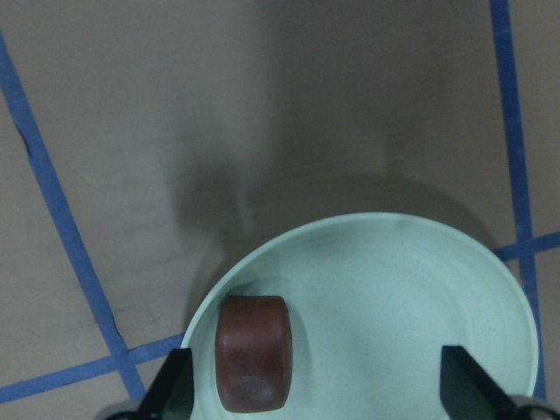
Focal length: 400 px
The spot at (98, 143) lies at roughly 202mm from the camera.
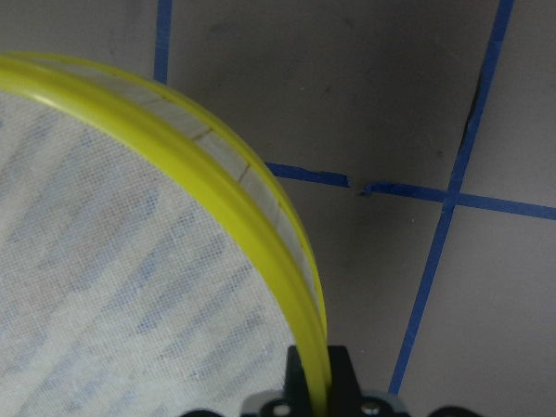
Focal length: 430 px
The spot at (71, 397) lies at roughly 194mm from the camera.
